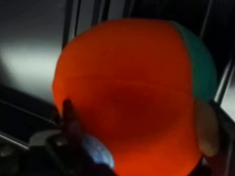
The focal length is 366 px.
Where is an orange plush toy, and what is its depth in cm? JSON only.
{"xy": [127, 62], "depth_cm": 14.5}
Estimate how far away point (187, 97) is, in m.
0.143
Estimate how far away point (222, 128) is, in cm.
13.7
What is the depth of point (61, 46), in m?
0.231
